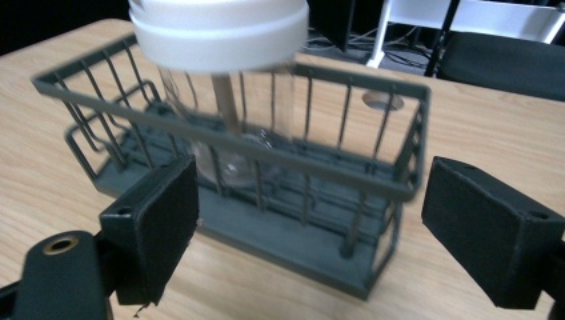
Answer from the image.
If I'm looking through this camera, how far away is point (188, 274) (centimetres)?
around 19.4 centimetres
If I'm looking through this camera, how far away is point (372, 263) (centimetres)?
around 18.0 centimetres
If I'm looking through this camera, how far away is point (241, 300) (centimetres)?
around 18.2 centimetres
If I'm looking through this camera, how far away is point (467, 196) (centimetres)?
around 7.5 centimetres
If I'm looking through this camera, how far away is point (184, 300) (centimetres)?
around 18.2 centimetres
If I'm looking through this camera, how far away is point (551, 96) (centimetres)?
around 68.9 centimetres
